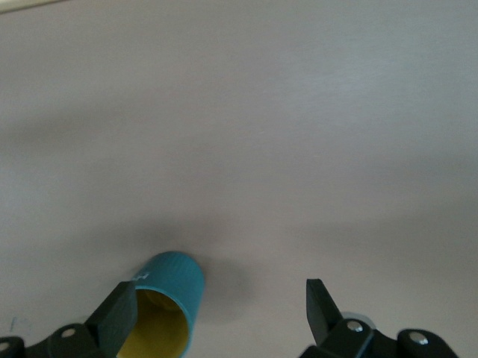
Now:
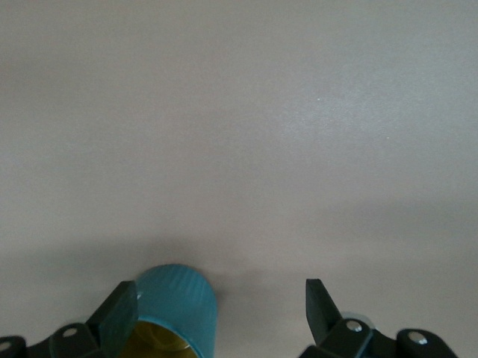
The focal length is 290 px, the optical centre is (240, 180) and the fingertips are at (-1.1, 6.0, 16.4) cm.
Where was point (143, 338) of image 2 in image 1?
[154, 302]
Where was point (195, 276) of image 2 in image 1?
[188, 260]
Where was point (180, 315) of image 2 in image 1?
[177, 289]
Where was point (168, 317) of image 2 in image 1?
[169, 289]
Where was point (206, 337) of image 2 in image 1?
[194, 306]
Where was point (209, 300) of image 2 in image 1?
[200, 278]
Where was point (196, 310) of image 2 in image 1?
[189, 286]
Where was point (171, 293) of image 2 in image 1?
[170, 272]
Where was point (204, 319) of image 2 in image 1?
[192, 293]
